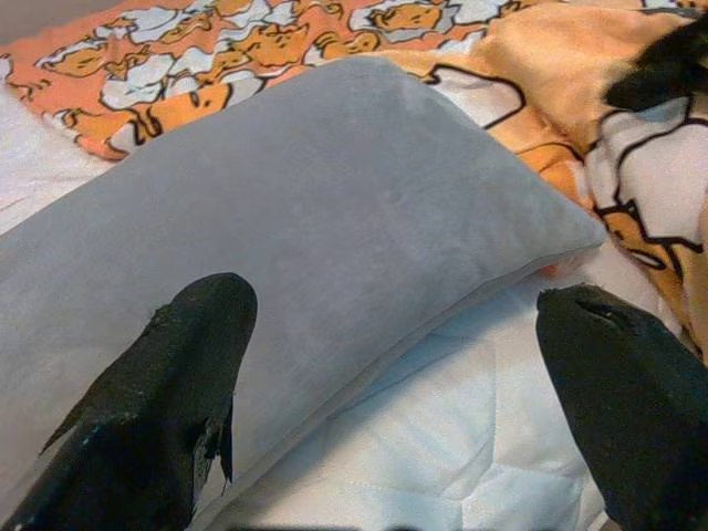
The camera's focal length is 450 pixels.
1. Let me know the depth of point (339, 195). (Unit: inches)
I'd say 9.5 in.
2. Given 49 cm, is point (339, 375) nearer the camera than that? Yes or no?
Yes.
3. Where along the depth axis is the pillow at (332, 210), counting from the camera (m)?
Close to 0.236 m.
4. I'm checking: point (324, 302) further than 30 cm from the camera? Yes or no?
No.
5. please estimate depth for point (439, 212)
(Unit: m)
Roughly 0.251 m from the viewpoint.
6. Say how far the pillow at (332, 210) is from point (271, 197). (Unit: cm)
It comes to 3.3 cm.
